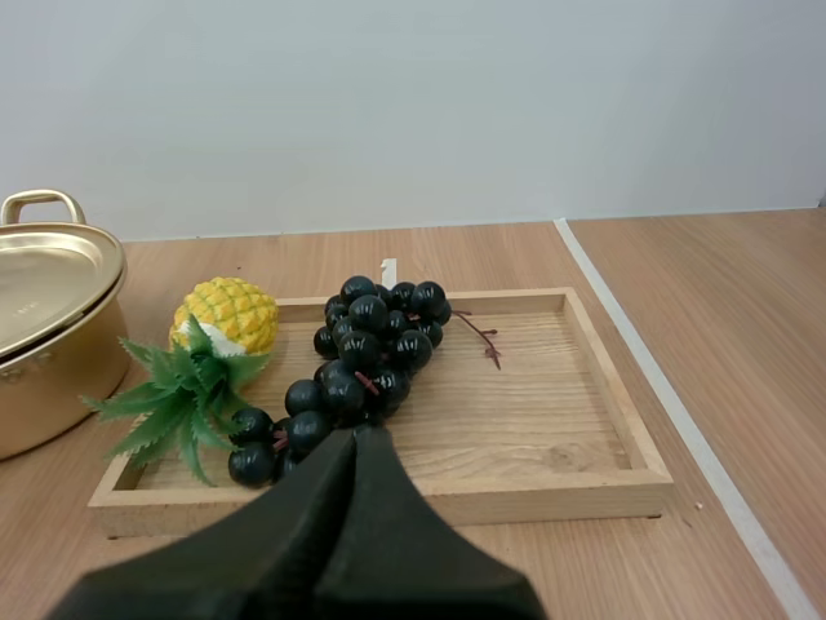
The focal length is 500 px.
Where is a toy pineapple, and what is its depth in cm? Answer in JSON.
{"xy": [222, 332], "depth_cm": 26.2}
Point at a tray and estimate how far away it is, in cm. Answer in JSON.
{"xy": [540, 438], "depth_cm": 26.2}
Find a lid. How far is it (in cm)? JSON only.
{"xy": [58, 268], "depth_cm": 30.3}
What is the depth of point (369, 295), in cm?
27.0
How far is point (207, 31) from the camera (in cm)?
38.0
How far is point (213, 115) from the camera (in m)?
0.417
